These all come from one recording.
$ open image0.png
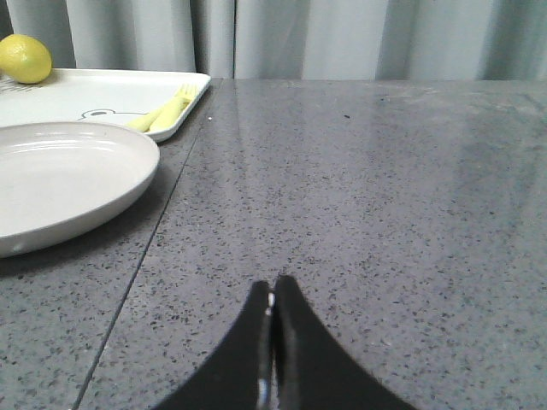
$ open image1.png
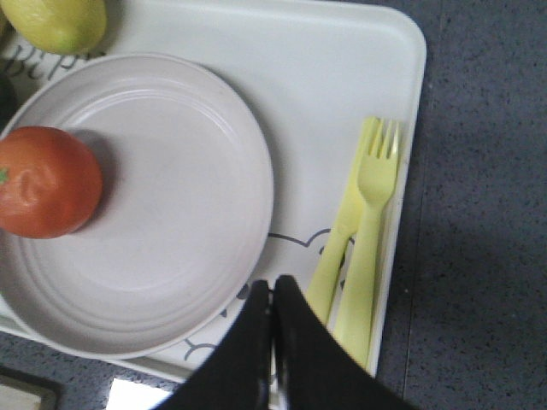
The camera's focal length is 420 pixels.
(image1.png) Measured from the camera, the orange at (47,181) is twenty-five centimetres away.
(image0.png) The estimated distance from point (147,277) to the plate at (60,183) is fifteen centimetres.
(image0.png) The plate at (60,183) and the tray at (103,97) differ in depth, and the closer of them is the plate.
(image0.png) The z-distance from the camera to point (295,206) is thirty-two centimetres.
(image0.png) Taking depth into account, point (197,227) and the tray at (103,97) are thirty-four centimetres apart.
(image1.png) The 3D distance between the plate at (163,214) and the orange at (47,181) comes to seven centimetres.
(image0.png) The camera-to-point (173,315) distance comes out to twenty-two centimetres.
